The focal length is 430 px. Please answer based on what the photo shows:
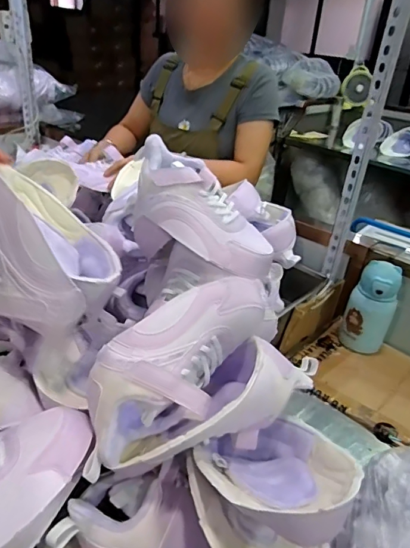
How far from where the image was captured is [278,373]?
45.7 centimetres

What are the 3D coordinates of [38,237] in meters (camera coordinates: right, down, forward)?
(-0.181, -0.040, 0.471)

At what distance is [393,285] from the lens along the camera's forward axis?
2.496 ft

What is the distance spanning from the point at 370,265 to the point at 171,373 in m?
0.481

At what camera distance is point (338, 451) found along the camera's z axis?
1.410 feet

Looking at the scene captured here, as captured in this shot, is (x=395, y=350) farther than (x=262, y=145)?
No

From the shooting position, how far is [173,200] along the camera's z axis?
57.2 cm

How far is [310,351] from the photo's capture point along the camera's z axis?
2.710ft

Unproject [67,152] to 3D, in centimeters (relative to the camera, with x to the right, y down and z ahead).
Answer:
(-40.4, -35.7, 127.4)

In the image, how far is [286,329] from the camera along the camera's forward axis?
782mm

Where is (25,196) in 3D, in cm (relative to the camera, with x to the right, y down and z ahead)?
(-23.8, -10.3, 57.3)

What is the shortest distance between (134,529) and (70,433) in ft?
0.366

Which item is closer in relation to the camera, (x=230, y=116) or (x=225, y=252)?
(x=225, y=252)

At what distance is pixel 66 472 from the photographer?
0.416m

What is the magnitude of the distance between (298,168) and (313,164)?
5.79 inches

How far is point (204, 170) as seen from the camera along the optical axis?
1.973ft

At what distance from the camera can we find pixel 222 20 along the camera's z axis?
1.060 metres

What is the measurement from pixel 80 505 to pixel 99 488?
5.4 cm

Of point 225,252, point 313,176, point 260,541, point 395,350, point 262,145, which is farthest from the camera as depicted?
point 313,176

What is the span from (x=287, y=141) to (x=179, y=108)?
5.700 feet

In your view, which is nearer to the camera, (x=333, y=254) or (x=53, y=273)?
(x=53, y=273)

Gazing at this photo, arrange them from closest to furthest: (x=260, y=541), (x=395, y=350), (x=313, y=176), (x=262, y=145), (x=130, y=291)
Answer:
(x=260, y=541) → (x=130, y=291) → (x=395, y=350) → (x=262, y=145) → (x=313, y=176)

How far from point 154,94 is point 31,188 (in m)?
0.738
